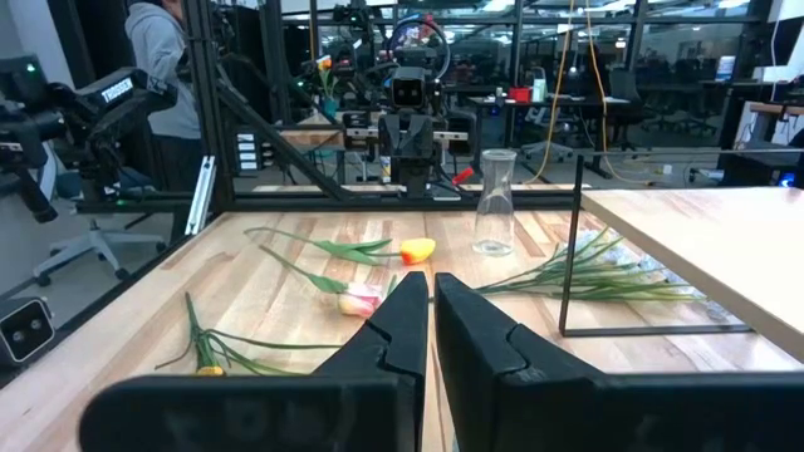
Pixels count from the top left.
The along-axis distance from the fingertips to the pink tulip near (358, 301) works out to 29 centimetres.
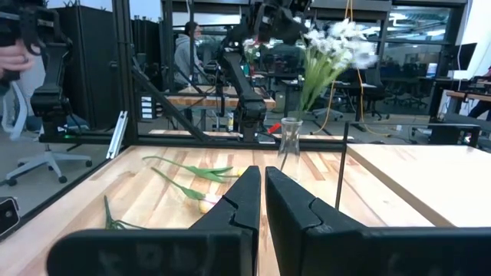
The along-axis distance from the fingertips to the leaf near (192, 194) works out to 32 centimetres.
